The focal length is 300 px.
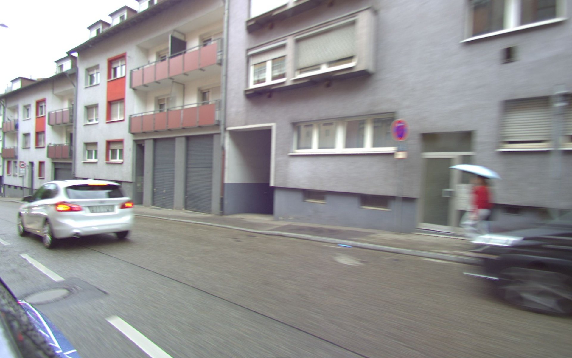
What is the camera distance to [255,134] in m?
15.0

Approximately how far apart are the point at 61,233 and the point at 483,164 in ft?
29.7

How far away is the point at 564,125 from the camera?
6238mm

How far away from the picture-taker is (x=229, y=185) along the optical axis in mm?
13729

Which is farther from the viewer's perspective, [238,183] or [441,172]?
[238,183]

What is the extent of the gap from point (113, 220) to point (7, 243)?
346 cm

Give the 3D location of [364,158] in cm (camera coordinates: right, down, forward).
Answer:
(261, -59, 935)

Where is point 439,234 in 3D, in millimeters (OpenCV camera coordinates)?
(4257, 1468, 8021)

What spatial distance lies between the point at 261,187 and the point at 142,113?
8715 mm

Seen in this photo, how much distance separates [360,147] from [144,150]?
13.6 meters

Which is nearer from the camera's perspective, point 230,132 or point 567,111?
point 567,111

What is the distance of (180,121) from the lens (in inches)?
605

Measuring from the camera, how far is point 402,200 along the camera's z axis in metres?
8.69

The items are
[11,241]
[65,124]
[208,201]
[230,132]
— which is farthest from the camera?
[65,124]

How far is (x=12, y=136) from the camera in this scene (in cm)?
3369

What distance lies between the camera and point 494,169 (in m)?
6.15

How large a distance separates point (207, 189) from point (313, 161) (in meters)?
6.41

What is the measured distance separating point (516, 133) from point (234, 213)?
10.8 meters

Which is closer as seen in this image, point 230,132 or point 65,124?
point 230,132

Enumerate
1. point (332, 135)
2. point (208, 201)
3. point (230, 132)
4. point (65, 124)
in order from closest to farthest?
point (332, 135)
point (230, 132)
point (208, 201)
point (65, 124)

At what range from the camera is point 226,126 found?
13534mm

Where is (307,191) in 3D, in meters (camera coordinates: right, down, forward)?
(0.98, 0.50, 11.07)

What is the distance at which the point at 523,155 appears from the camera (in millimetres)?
6803
